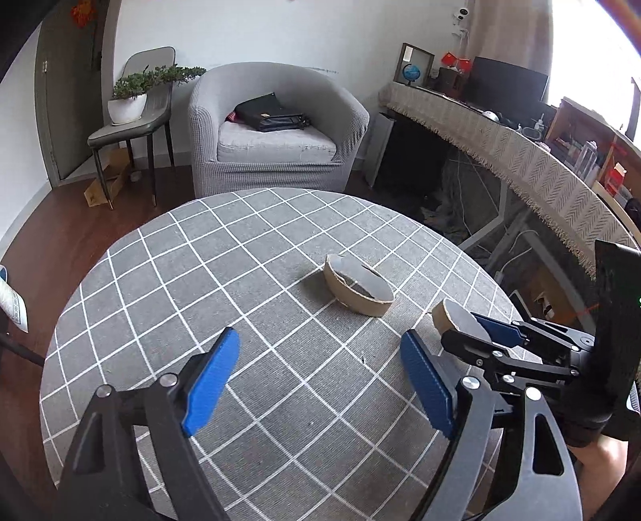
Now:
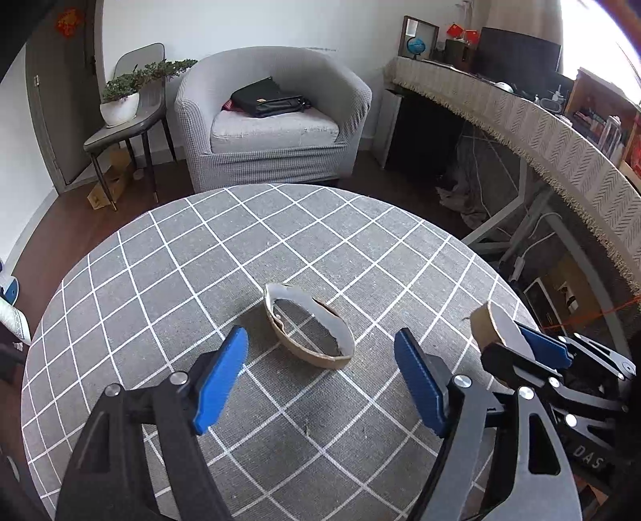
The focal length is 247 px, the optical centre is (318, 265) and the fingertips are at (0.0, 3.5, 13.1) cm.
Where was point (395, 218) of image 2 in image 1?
[402, 222]
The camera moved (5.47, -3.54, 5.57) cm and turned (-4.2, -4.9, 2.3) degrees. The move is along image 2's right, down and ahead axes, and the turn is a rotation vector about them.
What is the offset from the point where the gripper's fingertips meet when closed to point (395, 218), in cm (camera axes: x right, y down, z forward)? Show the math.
Same point in image 1: (402, 222)
Lens distortion: too large to triangulate
Depth by eye: about 23.2 cm
Right of the camera: about 7.5 cm
Down from the camera: about -4.6 cm
Offset = (right, down, depth) - fingertips = (7.5, -4.6, 23.2) - (0.0, 3.5, 13.1) = (7.5, -8.1, 10.1) cm
Would closing now pinch that exact spot? no
